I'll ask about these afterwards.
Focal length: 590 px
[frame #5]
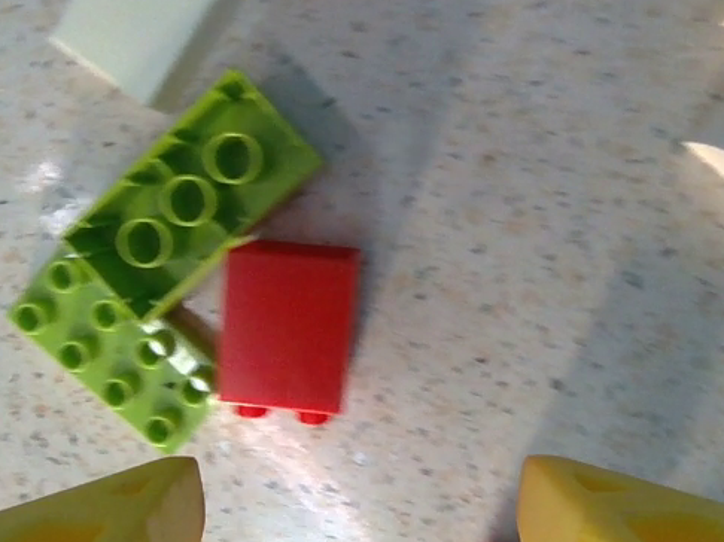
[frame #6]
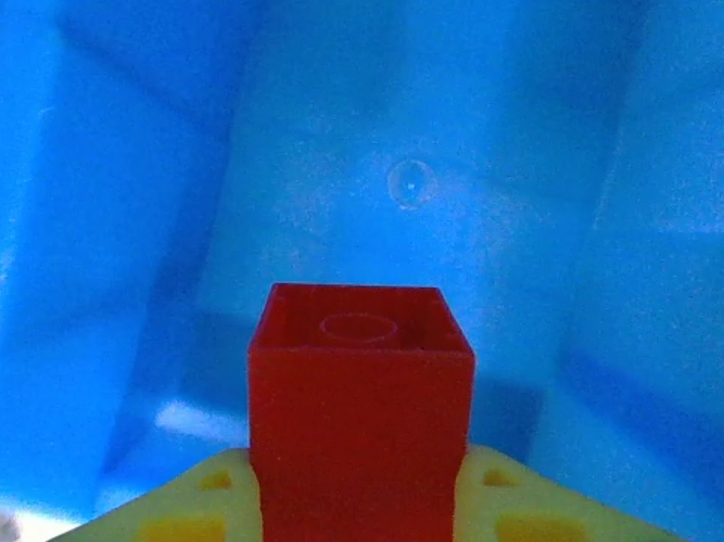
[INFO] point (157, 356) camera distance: 6.8 inches
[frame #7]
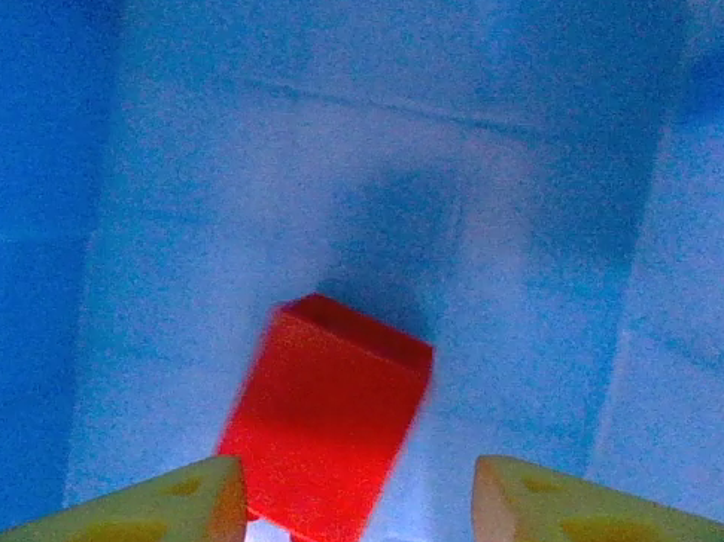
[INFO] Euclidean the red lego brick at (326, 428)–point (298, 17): 3.5 inches
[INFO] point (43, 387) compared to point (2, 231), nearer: Point (2, 231)
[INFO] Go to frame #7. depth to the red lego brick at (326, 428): 4.3 inches
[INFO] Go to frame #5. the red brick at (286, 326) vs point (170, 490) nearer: Point (170, 490)
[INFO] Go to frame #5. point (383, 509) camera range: 7.0 inches
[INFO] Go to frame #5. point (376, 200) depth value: 6.5 inches
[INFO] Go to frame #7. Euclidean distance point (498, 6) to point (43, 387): 5.2 inches
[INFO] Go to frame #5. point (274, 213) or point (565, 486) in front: Point (565, 486)
